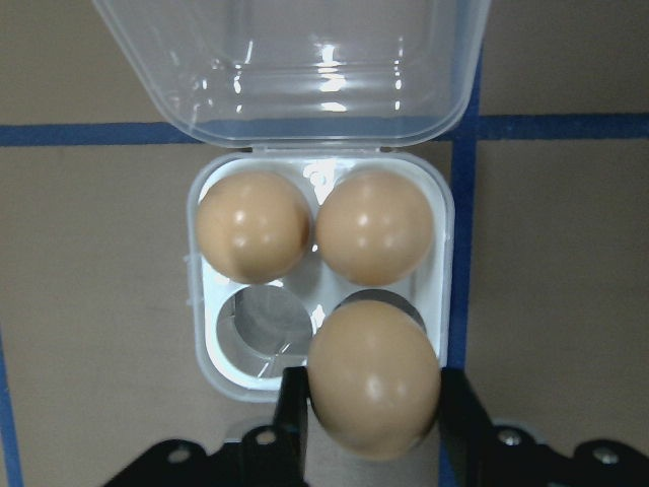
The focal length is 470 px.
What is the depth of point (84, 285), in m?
0.233
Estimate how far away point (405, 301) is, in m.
0.180
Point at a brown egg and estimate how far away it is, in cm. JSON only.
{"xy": [373, 378], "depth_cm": 13.2}
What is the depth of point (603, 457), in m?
0.099
